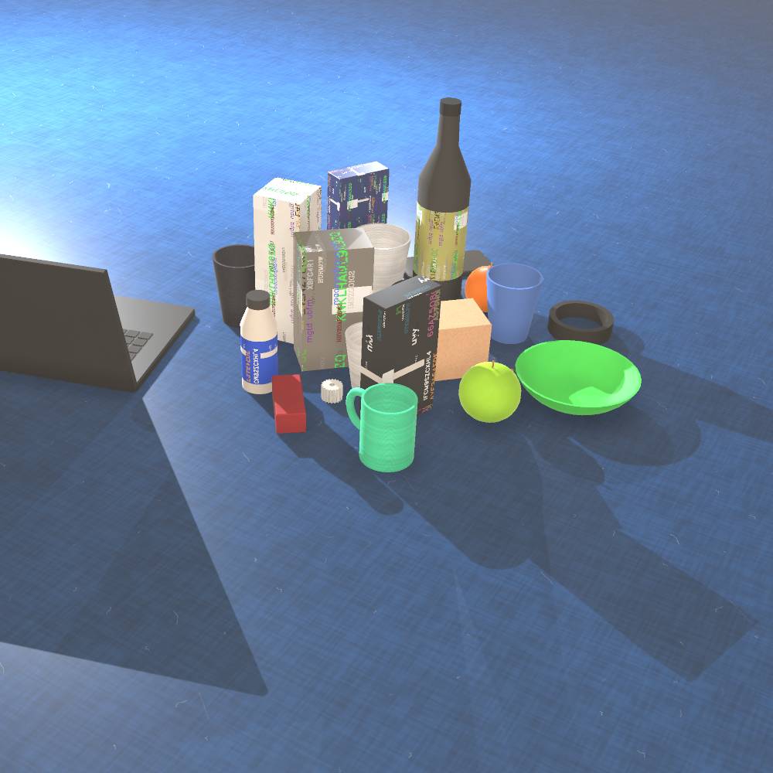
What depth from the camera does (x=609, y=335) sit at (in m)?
1.606

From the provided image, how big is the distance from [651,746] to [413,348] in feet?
1.818

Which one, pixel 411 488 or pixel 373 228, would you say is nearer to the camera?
pixel 411 488

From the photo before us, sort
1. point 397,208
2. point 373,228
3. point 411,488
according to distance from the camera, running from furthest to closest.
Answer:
point 397,208 → point 373,228 → point 411,488

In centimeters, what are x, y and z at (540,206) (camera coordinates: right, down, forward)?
(27.7, -32.3, 200.1)

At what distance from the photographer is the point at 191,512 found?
1248 millimetres

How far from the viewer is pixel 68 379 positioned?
1453 mm

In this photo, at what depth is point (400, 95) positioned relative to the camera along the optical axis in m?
2.484

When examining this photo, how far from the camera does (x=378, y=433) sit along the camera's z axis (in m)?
1.296

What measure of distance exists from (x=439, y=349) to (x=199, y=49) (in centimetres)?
154.7

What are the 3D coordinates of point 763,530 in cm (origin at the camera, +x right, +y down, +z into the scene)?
(42.8, 16.4, 126.4)

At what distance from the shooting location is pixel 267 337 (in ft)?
4.627

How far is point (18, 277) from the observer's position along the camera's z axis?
4.355ft

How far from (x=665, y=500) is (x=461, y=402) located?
0.278 metres

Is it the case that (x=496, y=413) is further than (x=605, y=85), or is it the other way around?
(x=605, y=85)

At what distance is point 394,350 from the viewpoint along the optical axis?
133.4cm

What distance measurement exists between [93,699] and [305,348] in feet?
1.957
